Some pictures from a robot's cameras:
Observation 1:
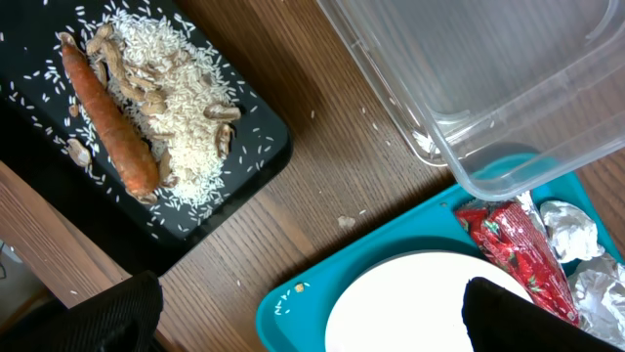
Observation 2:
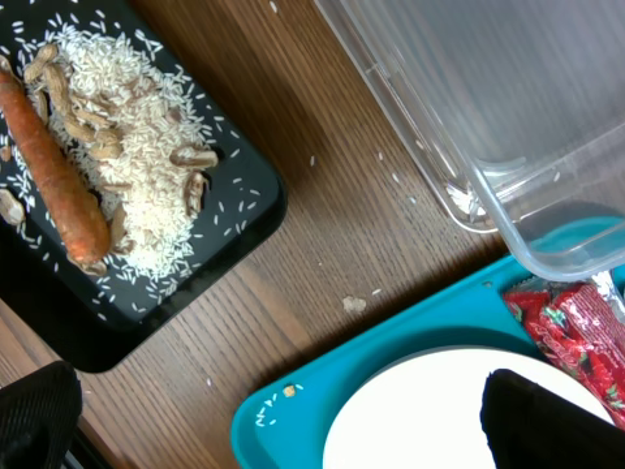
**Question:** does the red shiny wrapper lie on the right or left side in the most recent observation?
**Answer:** right

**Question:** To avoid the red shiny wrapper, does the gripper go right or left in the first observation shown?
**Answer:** left

